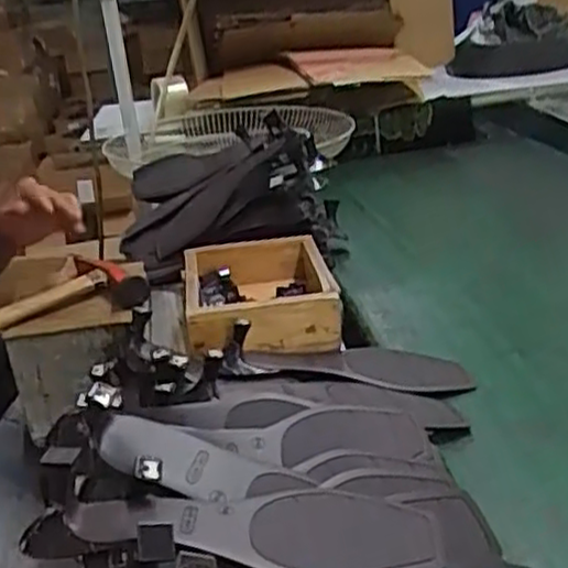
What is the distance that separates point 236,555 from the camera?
427 mm

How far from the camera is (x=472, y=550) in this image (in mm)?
484

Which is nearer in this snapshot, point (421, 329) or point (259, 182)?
point (421, 329)

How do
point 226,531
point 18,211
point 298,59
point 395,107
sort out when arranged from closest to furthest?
point 226,531
point 18,211
point 395,107
point 298,59

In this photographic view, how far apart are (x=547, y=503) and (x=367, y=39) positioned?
1.711 meters

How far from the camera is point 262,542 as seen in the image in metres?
0.440

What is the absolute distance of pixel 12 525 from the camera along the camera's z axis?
81.4 cm

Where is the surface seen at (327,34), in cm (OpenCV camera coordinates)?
(10.8, -62.3, 201.1)

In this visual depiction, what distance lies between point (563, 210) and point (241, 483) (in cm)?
81.3

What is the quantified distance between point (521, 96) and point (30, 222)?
1.272 metres

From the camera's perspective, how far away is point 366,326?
88.9 centimetres

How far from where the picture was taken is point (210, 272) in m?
0.918

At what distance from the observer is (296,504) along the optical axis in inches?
19.05

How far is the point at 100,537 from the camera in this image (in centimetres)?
43.5

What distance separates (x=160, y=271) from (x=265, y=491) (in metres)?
0.564

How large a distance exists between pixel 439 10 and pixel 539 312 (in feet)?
4.603

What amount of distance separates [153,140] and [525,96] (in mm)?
848

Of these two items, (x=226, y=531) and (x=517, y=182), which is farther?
(x=517, y=182)

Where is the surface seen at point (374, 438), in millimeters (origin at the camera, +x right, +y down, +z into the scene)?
(67, 114, 590)

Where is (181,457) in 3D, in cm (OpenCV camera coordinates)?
(-6.5, 11.0, 50.0)

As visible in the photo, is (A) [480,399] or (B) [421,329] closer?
(A) [480,399]

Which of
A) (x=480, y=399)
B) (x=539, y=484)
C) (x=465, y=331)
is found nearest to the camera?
(x=539, y=484)

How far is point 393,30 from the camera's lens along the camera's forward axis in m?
2.108
